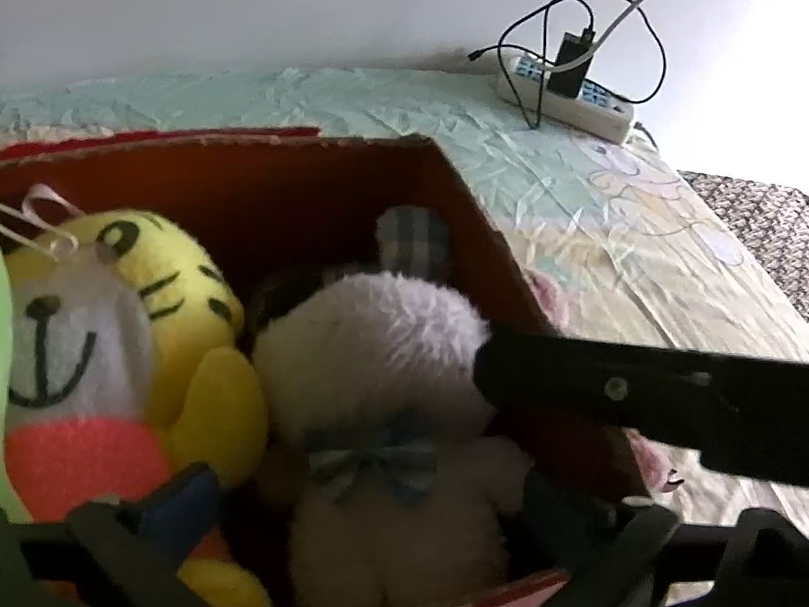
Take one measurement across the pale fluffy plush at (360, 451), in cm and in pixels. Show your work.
Physical size ~ 7.9 cm
Edge pixels: (261, 484), (490, 409)
Size in pixels = sqrt((490 - 261)**2 + (484 - 409)**2) = 241 px
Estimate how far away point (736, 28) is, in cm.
67.6
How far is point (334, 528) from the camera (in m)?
0.163
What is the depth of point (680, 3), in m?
0.630
